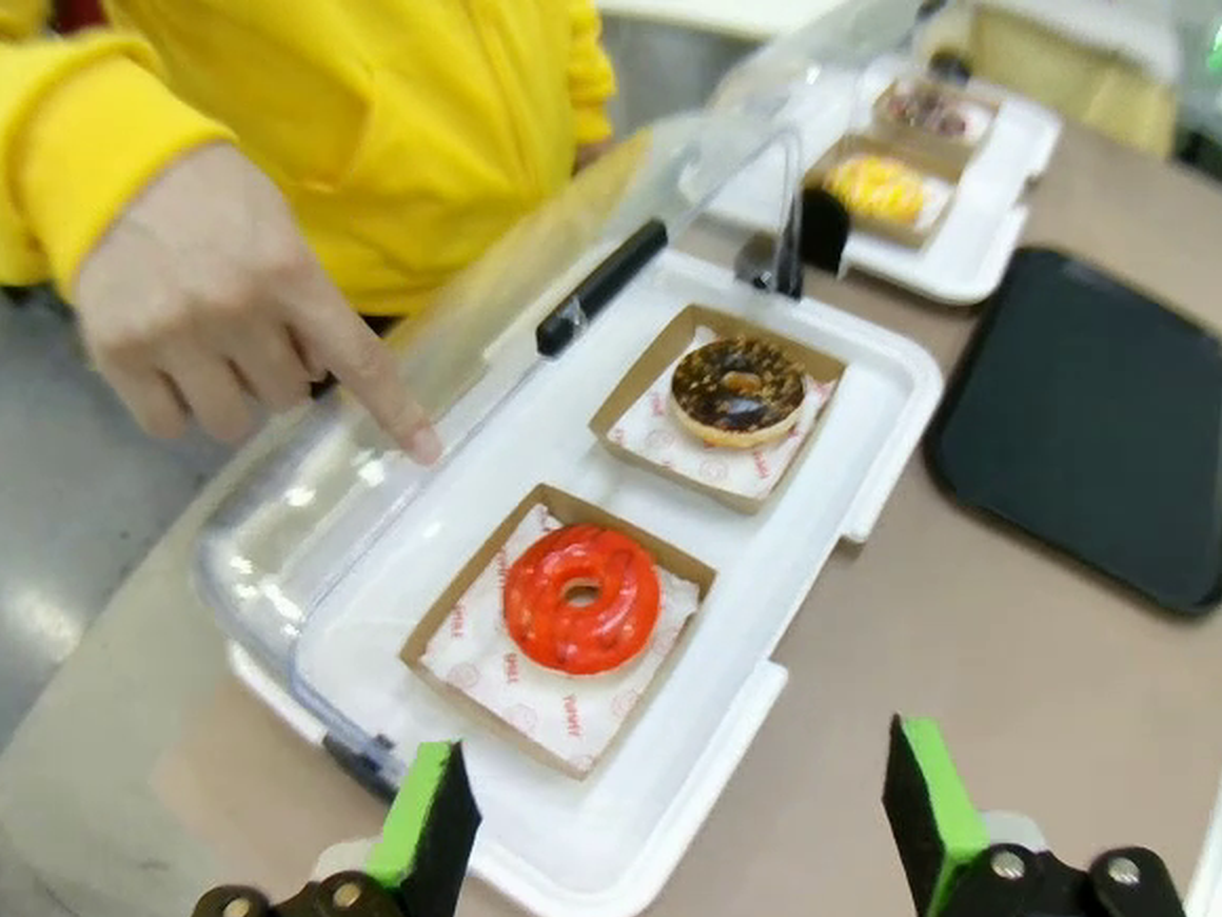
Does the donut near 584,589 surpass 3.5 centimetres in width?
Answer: Yes
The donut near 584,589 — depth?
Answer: ~44.7 centimetres
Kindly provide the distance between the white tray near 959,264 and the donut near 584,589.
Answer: ~45.3 centimetres
